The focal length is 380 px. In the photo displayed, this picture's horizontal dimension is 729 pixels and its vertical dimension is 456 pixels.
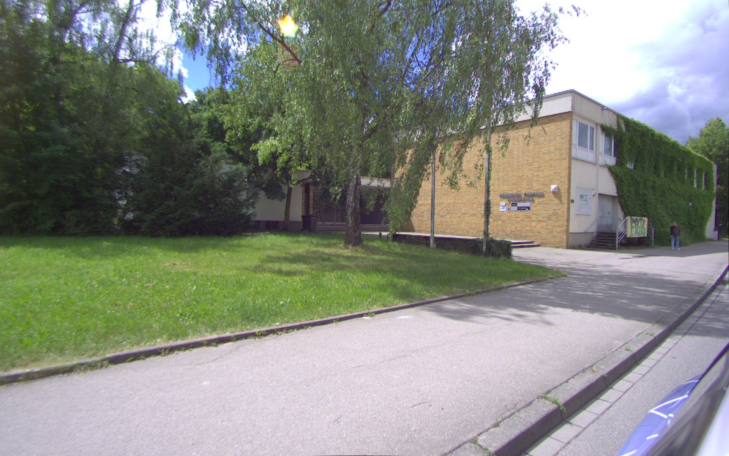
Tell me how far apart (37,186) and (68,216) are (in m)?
1.50

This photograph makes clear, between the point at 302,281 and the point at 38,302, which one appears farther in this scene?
the point at 302,281

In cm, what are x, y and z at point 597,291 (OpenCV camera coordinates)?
(485, 133, 767)

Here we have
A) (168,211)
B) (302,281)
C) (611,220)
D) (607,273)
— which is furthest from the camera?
(611,220)

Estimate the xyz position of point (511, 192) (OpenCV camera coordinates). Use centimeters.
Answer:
(923, -183, 2288)

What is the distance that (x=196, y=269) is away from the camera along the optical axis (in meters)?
7.92

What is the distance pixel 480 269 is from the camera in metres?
9.43

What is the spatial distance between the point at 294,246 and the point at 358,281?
6692mm

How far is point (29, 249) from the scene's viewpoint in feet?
31.9

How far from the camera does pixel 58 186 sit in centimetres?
1564

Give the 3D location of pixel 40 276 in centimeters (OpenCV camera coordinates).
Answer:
(-557, 89, 657)

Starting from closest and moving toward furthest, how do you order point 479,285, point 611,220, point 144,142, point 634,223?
point 479,285 → point 144,142 → point 634,223 → point 611,220

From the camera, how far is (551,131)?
21023 mm

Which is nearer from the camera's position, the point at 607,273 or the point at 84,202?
the point at 607,273

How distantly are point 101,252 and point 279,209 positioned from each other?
48.6 feet

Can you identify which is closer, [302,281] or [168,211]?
[302,281]

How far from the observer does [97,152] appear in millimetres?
15399

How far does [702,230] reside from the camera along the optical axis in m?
36.0

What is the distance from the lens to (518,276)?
875cm

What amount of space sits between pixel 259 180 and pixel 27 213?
9400mm

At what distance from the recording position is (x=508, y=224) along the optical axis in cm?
2306

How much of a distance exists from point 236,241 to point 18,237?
24.8ft

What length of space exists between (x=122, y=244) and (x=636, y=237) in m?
28.4
